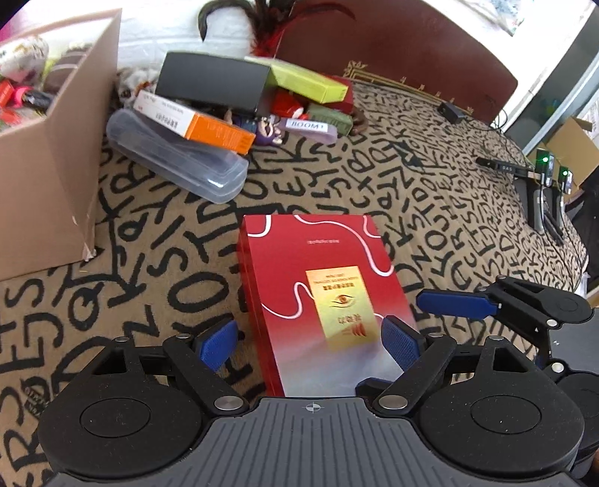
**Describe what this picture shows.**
A black and grey gripper with blue pads reaches toward a red box on a letter-printed tabletop, with a cardboard box, a clear plastic container and a pile of small boxes and other items around it.

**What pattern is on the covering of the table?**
It is printed with scattered black letters on a brown background.

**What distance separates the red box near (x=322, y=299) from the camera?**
161 millimetres

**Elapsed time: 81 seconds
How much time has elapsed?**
81 seconds

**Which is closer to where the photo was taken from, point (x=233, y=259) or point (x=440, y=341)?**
point (x=440, y=341)

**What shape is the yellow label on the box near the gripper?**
Rectangular

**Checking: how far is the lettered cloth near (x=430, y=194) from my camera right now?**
352 millimetres

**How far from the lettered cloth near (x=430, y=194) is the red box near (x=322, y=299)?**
270 millimetres

